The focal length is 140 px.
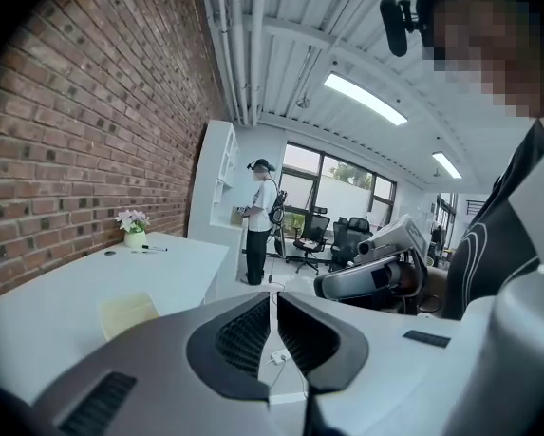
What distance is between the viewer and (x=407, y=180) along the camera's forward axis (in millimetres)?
3102

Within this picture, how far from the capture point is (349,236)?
185.6cm

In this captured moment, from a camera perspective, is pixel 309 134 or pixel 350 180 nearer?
pixel 309 134

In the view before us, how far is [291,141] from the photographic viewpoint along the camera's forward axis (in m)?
2.783

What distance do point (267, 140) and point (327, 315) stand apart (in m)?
3.023

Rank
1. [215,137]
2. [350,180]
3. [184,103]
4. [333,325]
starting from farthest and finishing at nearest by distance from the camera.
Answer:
1. [350,180]
2. [215,137]
3. [184,103]
4. [333,325]

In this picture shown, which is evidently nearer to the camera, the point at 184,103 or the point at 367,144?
the point at 184,103

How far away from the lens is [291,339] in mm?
83

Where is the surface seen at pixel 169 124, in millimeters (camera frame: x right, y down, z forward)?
(-758, -685, 824)

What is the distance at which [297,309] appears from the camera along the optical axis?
7.8cm

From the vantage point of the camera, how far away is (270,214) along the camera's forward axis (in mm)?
1630

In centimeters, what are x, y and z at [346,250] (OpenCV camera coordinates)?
(103.7, 45.3, 183.1)

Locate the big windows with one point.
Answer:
(331,177)

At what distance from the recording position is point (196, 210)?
1446 mm

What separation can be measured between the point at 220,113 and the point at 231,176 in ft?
3.072

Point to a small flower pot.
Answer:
[133,237]

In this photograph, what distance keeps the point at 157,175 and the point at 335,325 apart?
1.241m

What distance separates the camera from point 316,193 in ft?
10.231

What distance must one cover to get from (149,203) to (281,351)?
4.770ft
